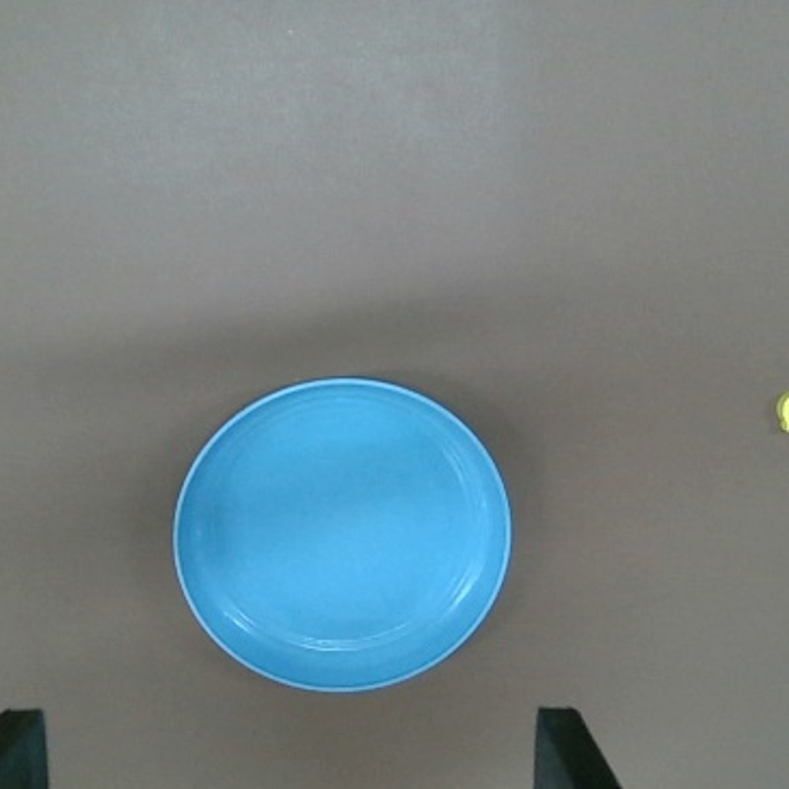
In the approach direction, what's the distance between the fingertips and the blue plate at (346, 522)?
approximately 34.6 cm
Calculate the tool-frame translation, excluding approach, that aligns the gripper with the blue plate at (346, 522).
1.0 cm right, then 3.6 cm down
